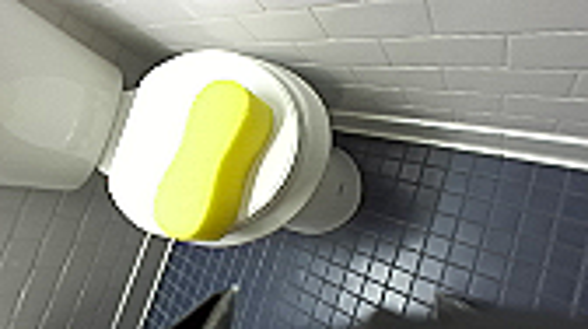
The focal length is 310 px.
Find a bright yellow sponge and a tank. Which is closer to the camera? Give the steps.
Bright yellow sponge: pixel (211, 159), depth ≈ 41.2 cm
Tank: pixel (54, 113), depth ≈ 66.6 cm
Depths: 41.2 < 66.6
Closer: bright yellow sponge
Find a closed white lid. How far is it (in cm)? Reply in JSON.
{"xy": [152, 120], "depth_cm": 64.1}
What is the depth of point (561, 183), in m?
0.611
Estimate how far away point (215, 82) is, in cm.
44.2
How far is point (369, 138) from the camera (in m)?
0.856
